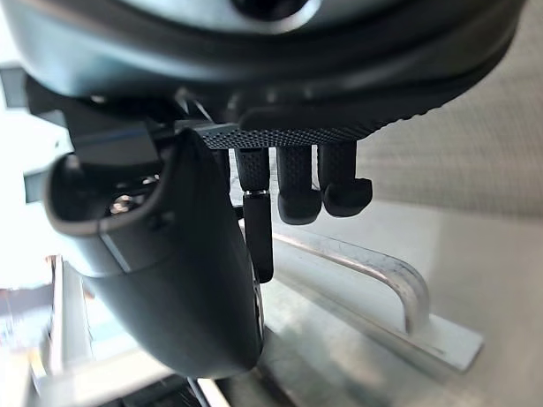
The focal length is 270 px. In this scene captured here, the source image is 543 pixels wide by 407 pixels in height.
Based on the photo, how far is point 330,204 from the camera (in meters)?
0.128

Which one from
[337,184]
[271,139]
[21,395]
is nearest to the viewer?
[271,139]

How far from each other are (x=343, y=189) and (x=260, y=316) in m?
0.069

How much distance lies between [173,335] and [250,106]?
0.056 m

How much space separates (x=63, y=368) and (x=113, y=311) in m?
0.528

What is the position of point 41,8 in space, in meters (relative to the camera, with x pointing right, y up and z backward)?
(-0.032, 0.027, -0.037)

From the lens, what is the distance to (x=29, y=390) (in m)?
0.364

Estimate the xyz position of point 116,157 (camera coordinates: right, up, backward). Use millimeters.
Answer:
(-30, 9, -51)

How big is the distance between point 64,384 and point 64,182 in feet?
1.707

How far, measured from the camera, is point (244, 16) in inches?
1.53

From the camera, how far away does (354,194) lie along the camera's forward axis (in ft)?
0.416

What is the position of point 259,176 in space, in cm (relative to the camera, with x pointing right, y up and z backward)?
(-0.6, 1.3, -13.4)

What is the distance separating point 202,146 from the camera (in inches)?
2.42

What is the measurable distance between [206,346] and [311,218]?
8.4cm

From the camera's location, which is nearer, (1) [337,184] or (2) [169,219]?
(2) [169,219]

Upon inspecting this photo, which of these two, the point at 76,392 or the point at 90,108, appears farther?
the point at 76,392

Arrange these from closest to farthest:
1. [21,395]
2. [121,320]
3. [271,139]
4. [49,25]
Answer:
1. [49,25]
2. [121,320]
3. [271,139]
4. [21,395]

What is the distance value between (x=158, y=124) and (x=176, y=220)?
1.9 cm

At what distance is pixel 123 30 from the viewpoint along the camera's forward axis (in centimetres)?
3.8

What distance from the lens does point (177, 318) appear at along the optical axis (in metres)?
0.062

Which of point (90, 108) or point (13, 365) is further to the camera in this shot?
point (13, 365)

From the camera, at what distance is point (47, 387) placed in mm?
384

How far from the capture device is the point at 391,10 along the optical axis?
4.0 cm
